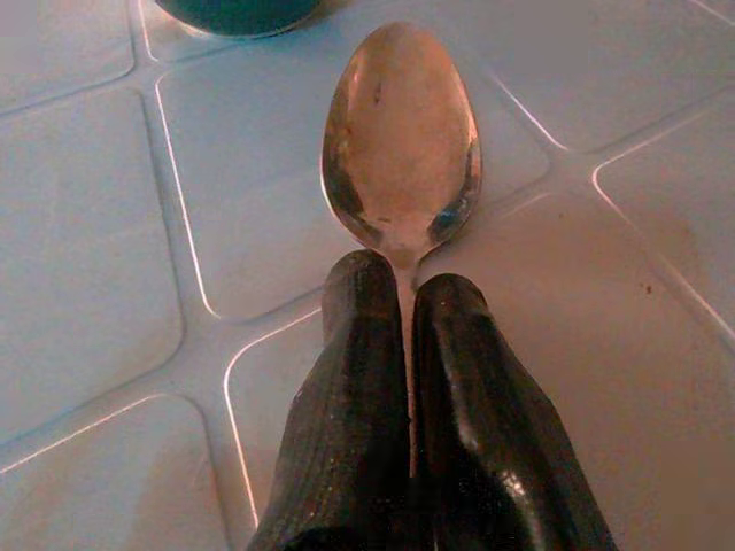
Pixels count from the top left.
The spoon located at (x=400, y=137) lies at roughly 12 cm from the camera.
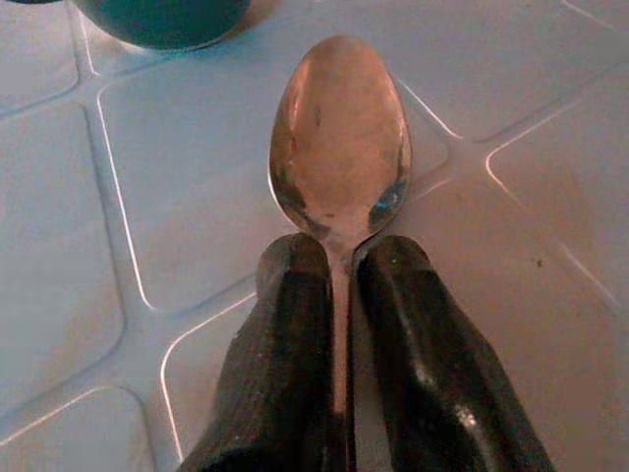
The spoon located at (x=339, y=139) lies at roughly 12 cm from the camera.
